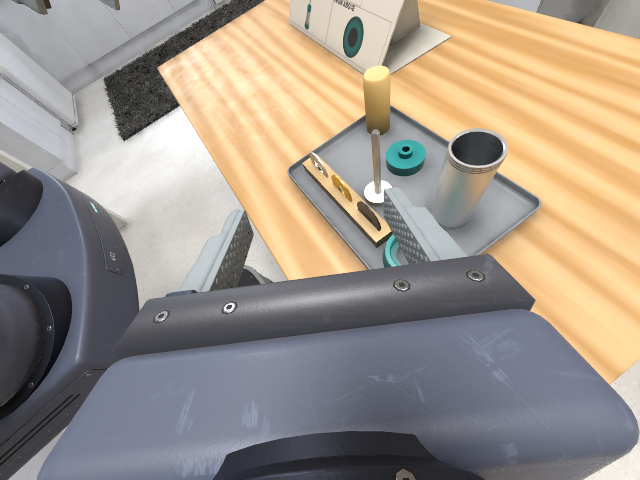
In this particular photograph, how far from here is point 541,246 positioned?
1.013 ft

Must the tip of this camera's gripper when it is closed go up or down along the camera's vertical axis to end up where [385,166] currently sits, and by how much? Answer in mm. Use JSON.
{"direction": "up", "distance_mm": 104}

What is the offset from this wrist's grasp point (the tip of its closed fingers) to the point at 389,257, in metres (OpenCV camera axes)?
(0.092, 0.040, 0.155)

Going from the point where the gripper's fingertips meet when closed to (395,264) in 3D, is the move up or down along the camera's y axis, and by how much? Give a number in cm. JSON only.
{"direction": "down", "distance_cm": 4.9}

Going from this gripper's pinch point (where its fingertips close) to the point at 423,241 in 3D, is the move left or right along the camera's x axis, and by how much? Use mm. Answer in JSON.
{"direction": "right", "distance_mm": 47}

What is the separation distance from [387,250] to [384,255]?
1.8 cm

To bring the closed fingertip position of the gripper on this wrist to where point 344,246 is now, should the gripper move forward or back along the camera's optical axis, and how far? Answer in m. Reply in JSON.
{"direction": "forward", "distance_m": 0.209}

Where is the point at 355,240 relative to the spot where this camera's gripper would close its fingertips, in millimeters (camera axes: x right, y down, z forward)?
(55, 19, 205)

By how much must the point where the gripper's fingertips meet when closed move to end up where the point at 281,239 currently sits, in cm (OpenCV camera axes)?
(-6.0, 1.7, 24.1)

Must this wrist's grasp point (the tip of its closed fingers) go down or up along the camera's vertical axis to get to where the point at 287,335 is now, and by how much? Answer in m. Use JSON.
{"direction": "down", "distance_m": 0.043}

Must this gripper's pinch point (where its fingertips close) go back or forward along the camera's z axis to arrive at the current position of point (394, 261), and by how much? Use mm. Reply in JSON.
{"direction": "forward", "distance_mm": 165}

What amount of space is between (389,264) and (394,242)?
34mm

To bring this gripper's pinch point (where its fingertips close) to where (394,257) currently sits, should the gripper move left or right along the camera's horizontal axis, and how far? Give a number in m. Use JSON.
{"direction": "right", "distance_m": 0.102}

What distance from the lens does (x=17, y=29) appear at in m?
2.38

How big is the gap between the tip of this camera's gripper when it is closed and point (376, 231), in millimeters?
199

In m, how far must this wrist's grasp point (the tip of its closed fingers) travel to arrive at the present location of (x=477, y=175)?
0.18

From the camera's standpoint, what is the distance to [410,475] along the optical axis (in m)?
0.03

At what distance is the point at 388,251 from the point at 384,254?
18mm

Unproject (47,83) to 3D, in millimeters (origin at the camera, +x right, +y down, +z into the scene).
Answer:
(-2669, -1533, 2431)

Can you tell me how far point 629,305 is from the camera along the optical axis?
0.26m
